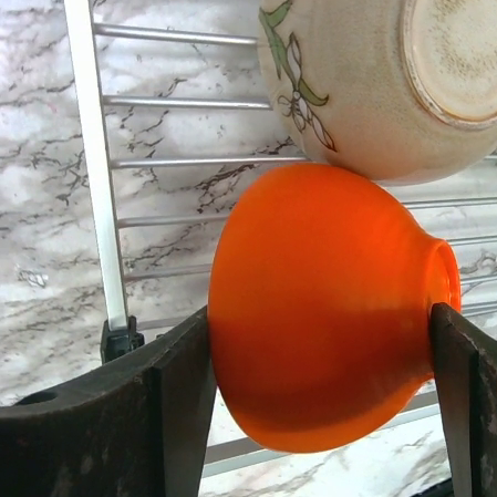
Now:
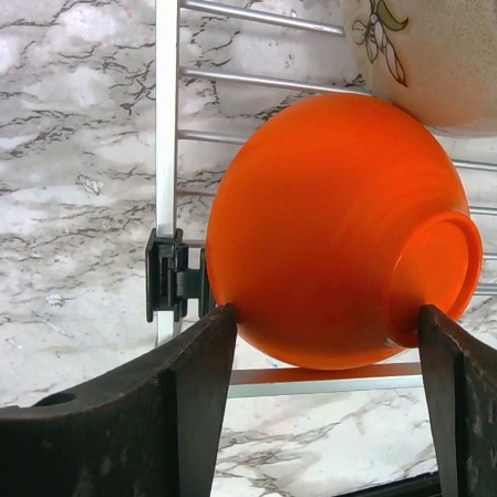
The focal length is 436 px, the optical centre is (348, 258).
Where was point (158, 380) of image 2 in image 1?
on the gripper
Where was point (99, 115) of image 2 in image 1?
[34, 210]
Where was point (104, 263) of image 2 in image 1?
[59, 354]
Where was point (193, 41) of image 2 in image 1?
[122, 126]
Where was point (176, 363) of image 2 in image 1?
on the gripper
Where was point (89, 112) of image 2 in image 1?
[23, 208]
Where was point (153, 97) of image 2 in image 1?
[88, 185]
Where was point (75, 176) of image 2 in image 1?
[17, 273]
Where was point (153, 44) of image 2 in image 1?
[81, 136]
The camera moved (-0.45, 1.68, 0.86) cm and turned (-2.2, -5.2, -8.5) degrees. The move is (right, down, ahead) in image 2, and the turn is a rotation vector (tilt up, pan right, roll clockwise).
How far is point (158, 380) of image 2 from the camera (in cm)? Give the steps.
Same point in image 1: it moves with the camera, so can't triangulate
Depth ≈ 8.6 cm
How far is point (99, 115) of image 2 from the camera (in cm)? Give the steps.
Same point in image 1: (34, 210)
Lens distortion: too large to triangulate
Depth ≈ 19.9 cm
